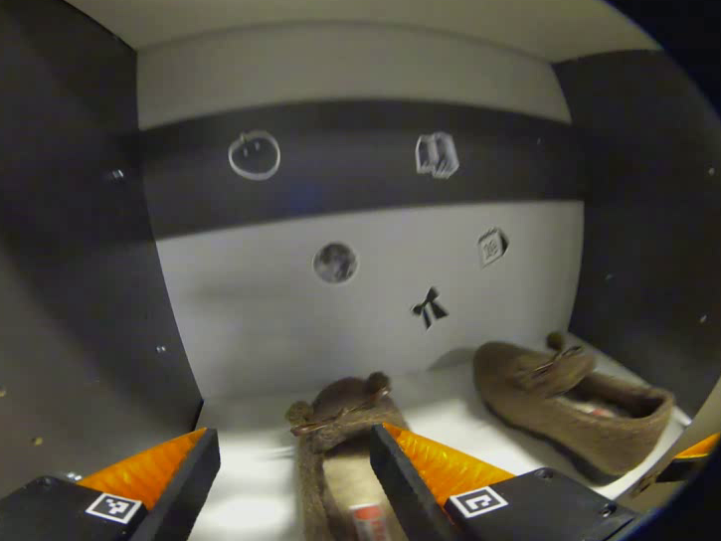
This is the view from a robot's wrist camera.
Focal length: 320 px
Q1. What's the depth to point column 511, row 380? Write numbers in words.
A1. Twenty-four centimetres.

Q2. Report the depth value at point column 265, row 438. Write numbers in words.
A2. Twenty-four centimetres.

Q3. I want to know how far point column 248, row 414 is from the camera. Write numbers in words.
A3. Twenty-eight centimetres.

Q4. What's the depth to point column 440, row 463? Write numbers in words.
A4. Ten centimetres.

